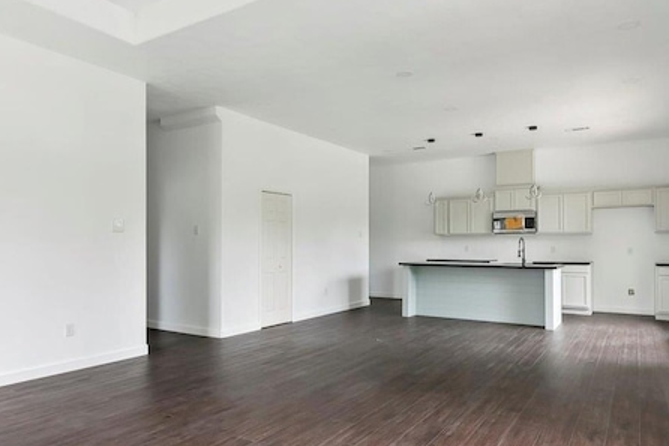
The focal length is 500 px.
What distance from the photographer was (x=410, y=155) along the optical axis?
10.1 m

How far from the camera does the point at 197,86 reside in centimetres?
559

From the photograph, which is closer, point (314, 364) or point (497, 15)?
point (497, 15)

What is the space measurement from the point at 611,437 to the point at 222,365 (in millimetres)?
3336

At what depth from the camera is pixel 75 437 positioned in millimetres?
3036

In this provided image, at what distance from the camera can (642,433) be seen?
331cm

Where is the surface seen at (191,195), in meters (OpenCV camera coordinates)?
(-1.95, -0.36, 6.72)

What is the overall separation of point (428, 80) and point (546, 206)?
484 cm

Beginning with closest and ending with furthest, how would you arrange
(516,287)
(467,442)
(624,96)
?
(467,442)
(624,96)
(516,287)

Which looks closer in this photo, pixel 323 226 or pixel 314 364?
pixel 314 364

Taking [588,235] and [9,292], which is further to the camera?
[588,235]

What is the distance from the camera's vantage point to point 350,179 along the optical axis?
9396 millimetres

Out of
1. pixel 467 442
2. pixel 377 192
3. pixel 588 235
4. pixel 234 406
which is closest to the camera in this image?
pixel 467 442

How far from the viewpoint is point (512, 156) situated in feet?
31.4

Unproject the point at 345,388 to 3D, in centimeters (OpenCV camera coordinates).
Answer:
(9, 140, 421)

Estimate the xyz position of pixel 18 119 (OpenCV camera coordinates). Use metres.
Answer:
(-2.78, -0.91, 4.28)

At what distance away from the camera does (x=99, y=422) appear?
10.8ft

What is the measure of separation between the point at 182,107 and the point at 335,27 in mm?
3044

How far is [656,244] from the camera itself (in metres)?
8.69

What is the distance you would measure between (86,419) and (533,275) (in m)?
6.10

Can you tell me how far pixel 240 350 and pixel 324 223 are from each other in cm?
341

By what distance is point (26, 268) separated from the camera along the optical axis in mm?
4271

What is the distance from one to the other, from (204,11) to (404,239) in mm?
7756
